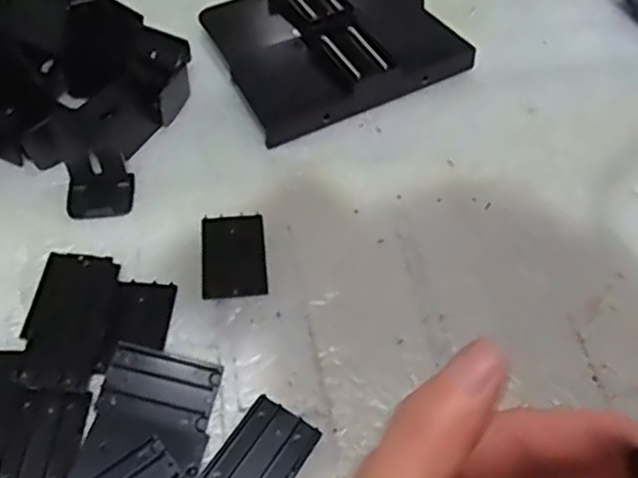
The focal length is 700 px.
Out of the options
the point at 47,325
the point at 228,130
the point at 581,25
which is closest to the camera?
the point at 47,325

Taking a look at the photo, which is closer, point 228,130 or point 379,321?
point 379,321

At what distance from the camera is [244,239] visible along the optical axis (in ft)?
1.319

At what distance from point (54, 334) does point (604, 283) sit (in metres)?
0.300

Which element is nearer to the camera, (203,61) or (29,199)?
(29,199)

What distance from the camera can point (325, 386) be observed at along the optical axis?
0.350 meters

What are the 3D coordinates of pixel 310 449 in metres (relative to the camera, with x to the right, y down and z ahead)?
(-0.004, 0.099, 0.330)

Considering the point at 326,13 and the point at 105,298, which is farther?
the point at 326,13

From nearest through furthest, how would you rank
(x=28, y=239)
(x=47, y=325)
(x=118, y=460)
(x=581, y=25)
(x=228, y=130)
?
(x=118, y=460) < (x=47, y=325) < (x=28, y=239) < (x=228, y=130) < (x=581, y=25)

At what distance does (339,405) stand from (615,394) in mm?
140

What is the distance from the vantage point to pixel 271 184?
0.426 metres

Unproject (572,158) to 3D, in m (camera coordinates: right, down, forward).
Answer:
(0.164, -0.052, 0.452)

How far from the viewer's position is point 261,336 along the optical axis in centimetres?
36.5

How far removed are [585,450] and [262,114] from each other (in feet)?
1.052

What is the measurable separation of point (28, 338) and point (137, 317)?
0.055 m

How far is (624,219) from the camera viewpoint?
1.397 ft

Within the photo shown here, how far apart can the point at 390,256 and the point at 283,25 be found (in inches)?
7.92

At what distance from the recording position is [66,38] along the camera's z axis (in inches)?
18.14

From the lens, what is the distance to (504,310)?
14.97 inches

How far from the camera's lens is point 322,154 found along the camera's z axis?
1.447ft

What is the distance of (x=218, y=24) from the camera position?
0.502 metres

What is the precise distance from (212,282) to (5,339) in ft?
0.360

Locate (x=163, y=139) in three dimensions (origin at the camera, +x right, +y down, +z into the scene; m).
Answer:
(-0.101, -0.065, 0.449)
